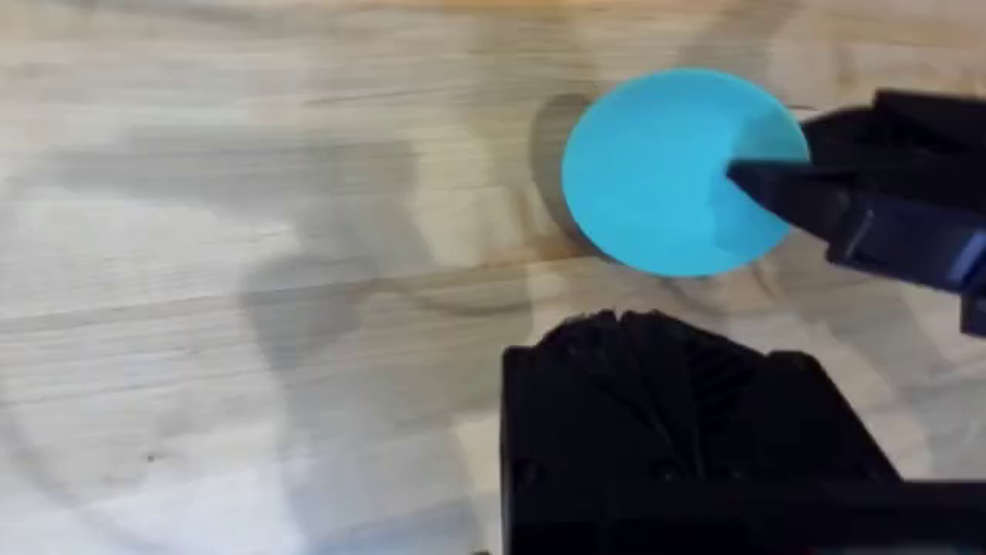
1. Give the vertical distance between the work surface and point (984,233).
18 cm
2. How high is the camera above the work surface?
30 cm
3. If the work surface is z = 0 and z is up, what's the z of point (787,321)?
0 cm
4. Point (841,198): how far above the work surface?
15 cm
